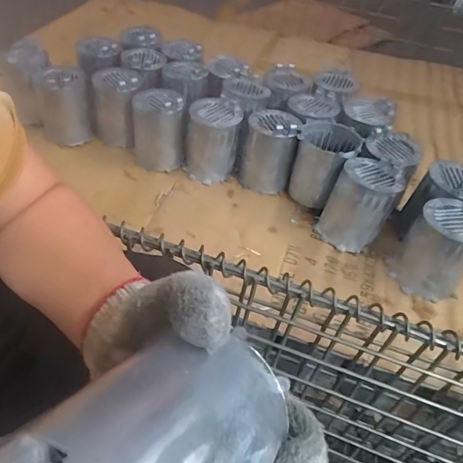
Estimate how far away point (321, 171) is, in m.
0.644
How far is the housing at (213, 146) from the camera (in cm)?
72.4
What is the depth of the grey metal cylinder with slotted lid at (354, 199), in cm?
63.1
